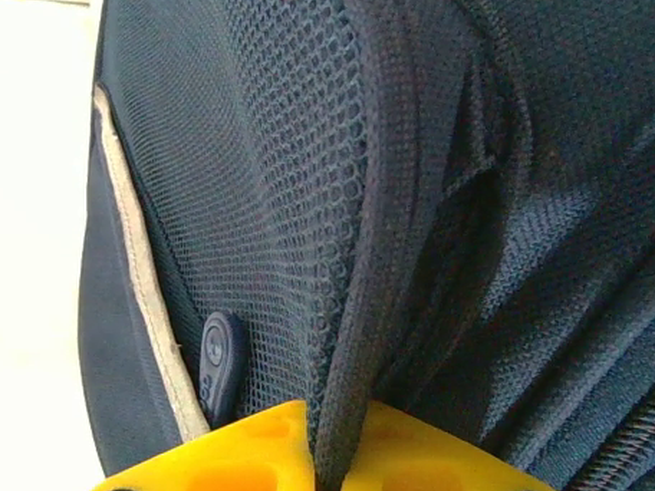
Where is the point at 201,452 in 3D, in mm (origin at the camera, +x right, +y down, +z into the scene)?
(-16, 27, 74)

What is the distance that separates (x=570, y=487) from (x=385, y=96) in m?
0.08

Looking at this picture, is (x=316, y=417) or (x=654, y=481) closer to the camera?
(x=316, y=417)

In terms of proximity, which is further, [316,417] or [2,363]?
[2,363]

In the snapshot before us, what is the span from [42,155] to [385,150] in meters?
0.72

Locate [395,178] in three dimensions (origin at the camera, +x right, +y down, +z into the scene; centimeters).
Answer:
(0.8, -0.8, 6.5)

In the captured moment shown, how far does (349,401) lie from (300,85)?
4.2cm

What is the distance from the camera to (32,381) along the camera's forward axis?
2.173ft

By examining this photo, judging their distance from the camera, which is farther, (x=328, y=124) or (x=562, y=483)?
(x=562, y=483)

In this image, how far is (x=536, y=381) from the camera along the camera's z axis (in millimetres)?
93

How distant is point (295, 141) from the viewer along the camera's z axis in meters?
0.08

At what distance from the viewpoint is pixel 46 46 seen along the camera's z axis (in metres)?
0.69

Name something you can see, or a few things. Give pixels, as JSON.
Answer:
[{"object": "backpack", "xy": [555, 154]}]

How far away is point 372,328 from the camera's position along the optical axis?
0.228 ft

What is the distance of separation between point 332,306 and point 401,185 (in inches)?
0.70

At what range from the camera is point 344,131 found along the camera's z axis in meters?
0.07

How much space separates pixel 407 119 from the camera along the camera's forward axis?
0.214 ft

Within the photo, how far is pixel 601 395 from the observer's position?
0.09 meters
